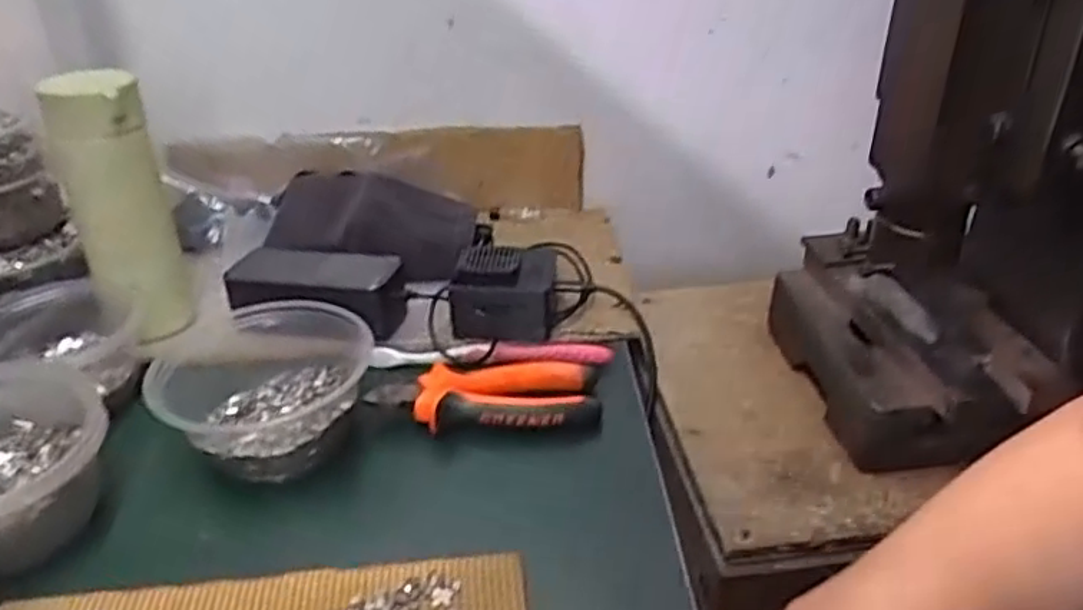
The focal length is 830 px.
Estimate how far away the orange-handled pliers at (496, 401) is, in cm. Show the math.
Edge pixels: (362, 398), (592, 388)
Physical span across the line of sight: about 15.6 cm
Span in pixels = sqrt((592 - 362)^2 + (398 - 388)^2) = 230 px
Depth = focal length * physical span / span in pixels = 830 * 15.6 / 230 = 56.3 cm
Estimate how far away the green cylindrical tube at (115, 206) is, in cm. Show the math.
Edge pixels: (79, 70), (154, 342)
Physical span across the line of sight: about 20.8 cm
Span in pixels = sqrt((154 - 79)^2 + (342 - 70)^2) = 282 px
Depth = focal length * physical span / span in pixels = 830 * 20.8 / 282 = 61.2 cm
